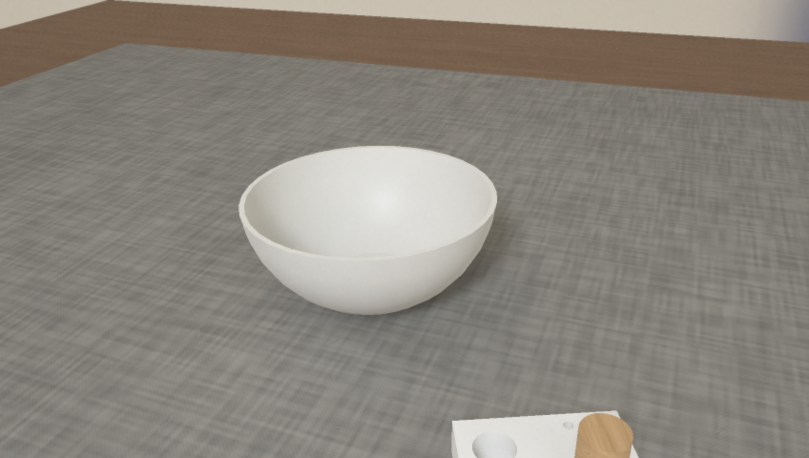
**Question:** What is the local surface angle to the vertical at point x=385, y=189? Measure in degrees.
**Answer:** 28

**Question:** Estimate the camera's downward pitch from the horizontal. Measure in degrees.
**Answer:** 29

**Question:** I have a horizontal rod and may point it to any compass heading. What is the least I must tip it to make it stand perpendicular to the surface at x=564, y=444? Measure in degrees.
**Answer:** 90

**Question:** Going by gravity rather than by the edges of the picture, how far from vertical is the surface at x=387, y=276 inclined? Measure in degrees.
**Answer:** 12

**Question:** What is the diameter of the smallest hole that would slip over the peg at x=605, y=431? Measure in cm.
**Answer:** 2

